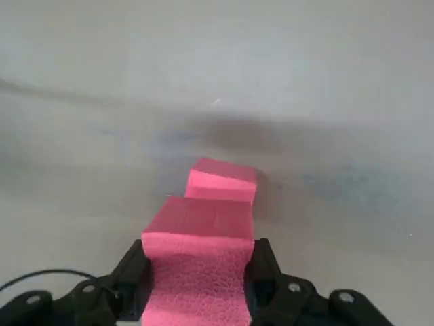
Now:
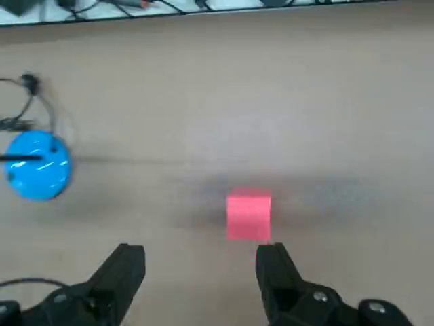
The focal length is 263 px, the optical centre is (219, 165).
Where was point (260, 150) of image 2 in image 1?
[252, 102]
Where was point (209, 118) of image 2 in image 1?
[171, 32]
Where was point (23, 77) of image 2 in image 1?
out of view
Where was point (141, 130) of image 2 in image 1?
[50, 38]
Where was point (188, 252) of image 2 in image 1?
[120, 246]
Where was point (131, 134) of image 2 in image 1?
[33, 45]
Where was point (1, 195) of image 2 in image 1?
out of view
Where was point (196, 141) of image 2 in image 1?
[145, 72]
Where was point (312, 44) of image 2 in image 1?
out of view
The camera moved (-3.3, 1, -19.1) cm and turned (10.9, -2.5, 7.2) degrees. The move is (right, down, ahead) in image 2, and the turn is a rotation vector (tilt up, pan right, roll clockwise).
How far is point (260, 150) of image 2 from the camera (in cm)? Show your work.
In image 1: (252, 102)
Lens distortion: small
Without the rotation = (252, 102) rotated by (-10.9, 2.5, -7.2) degrees = (258, 149)
Shift in x = 258 − 260 = -2 px, too small to triangulate
Depth ≈ 47.1 cm
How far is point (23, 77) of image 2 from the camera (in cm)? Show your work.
In image 1: out of view, so can't triangulate
Depth ≈ 50.7 cm
